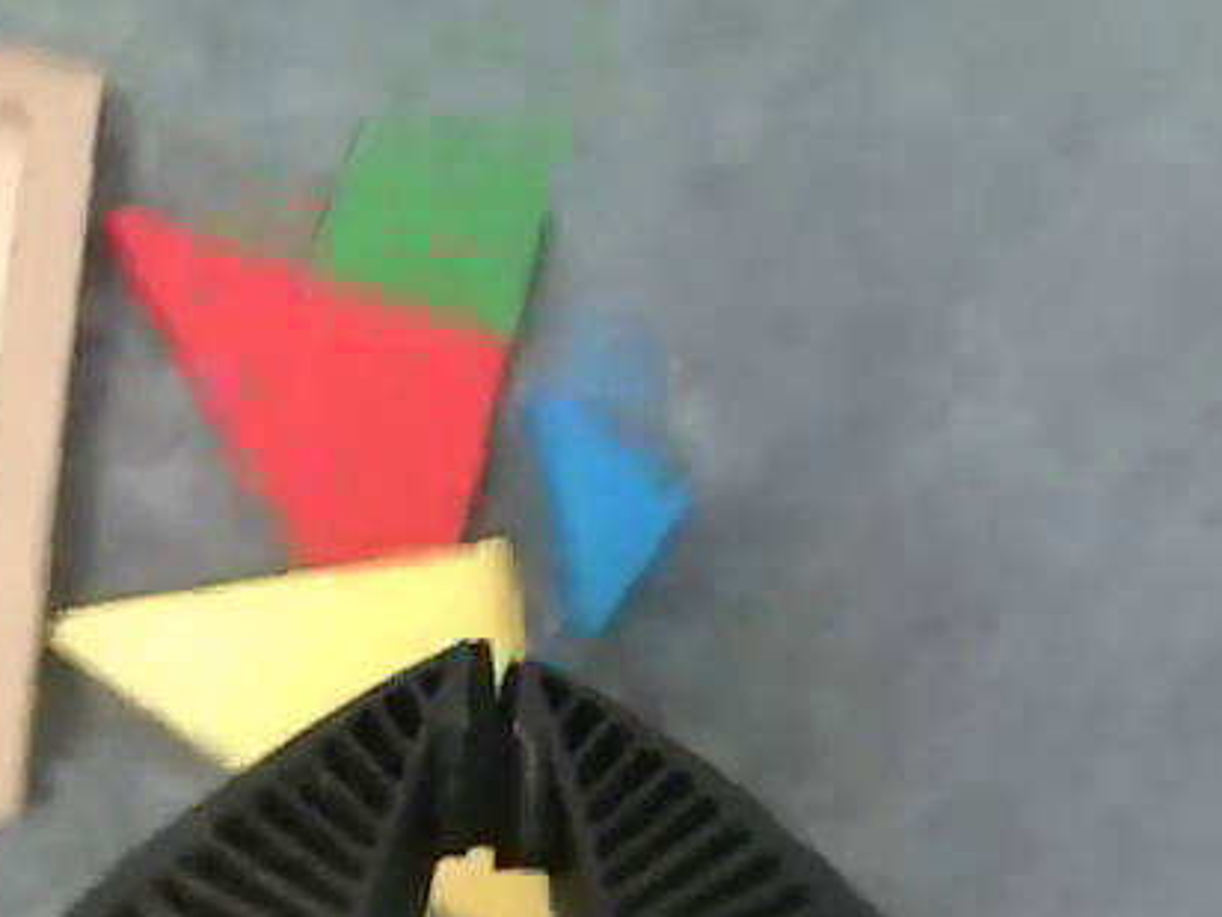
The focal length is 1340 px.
Prompt: If I exchange the positions of the red triangle at pixel (339, 393) and the small light blue triangle at pixel (600, 494), which way does the small light blue triangle at pixel (600, 494) travel in this photo, left or right?
Response: left

Prompt: Starting from the middle of the photo, should the arm slide right or left to touch the yellow triangle at pixel (292, 642)?
Response: left

Prompt: Sweeping your eyes right to left across the picture, which one do you see second, the small light blue triangle at pixel (600, 494) or the yellow triangle at pixel (292, 642)?
Response: the yellow triangle

Prompt: Pushing the red triangle at pixel (339, 393) leftward: does that bring it nearer the image centre?
Response: no

Prompt: If the robot must leave behind whichever item appears nearer the bottom of the photo, which of the yellow triangle at pixel (292, 642) or the red triangle at pixel (339, 393) does it take?
Response: the red triangle

